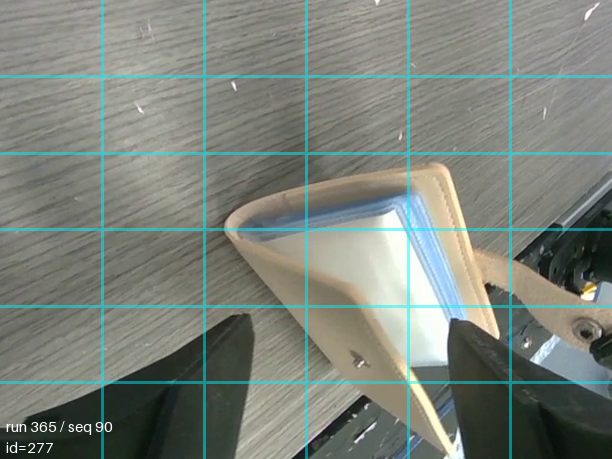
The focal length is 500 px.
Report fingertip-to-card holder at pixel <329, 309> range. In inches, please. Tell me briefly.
Estimated at 0.9 inches.
